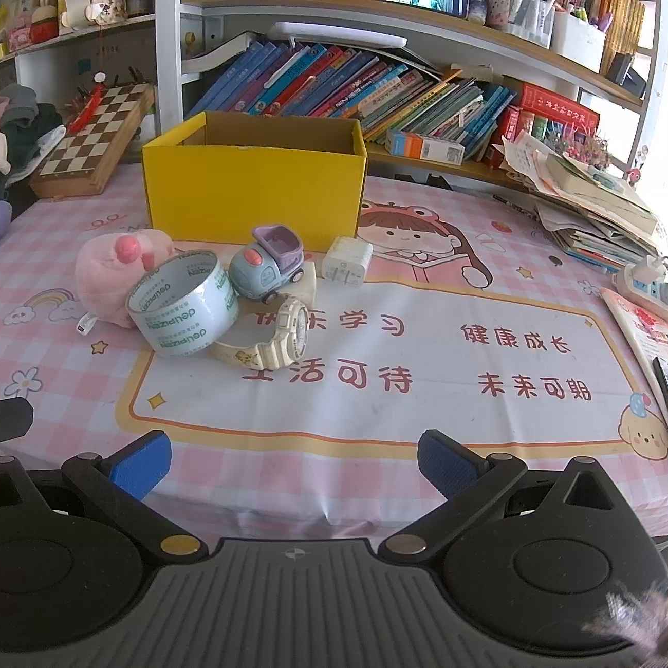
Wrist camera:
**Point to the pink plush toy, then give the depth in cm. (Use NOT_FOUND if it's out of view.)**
[111, 274], 28 cm

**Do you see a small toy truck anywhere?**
yes

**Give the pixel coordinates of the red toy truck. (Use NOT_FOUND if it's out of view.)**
NOT_FOUND

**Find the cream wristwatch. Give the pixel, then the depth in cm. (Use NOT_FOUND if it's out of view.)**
[276, 339], 27 cm

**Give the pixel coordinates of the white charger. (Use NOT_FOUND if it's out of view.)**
[347, 260]

